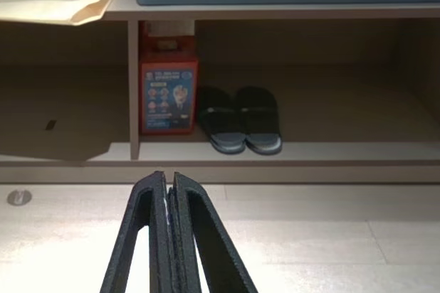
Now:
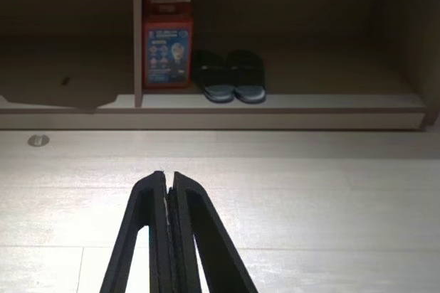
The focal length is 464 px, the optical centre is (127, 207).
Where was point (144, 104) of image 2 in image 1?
[141, 156]
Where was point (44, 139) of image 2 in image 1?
[26, 195]
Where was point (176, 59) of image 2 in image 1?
[179, 103]
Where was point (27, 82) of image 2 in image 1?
[7, 127]
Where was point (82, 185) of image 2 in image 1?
[69, 259]
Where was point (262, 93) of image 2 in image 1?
[277, 142]
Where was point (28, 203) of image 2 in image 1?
[4, 284]
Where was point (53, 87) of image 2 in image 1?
[37, 133]
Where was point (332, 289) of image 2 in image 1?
out of view
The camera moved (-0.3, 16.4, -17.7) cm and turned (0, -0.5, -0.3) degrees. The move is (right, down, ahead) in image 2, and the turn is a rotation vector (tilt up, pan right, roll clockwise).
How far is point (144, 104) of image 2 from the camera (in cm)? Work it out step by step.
Same point in image 1: (141, 156)
Lens distortion: small
With the camera's turn undone = (141, 156) rotated by (0, 0.5, 0.3) degrees = (145, 156)
Shift in y = 156 − 104 = 52 px
Pixels from centre = 156 − 207 = -51 px
Depth = (focal length × move down − pixels from centre × move ahead) ÷ shift = (464 × 16.4 − (-51) × (-17.7)) ÷ 52 = (7609.6 − 902.7) ÷ 52 = 6706.9 ÷ 52 = 129.0 cm
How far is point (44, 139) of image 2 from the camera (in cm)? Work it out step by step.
Same point in image 1: (26, 195)
Lens distortion: small
With the camera's turn undone = (26, 195) rotated by (0, 0.5, 0.3) degrees = (30, 195)
Shift in y = 195 − 139 = 56 px
Pixels from centre = 195 − 207 = -12 px
Depth = (focal length × move down − pixels from centre × move ahead) ÷ shift = (464 × 16.4 − (-12) × (-17.7)) ÷ 56 = (7609.6 − 212.4) ÷ 56 = 7397.2 ÷ 56 = 132.1 cm
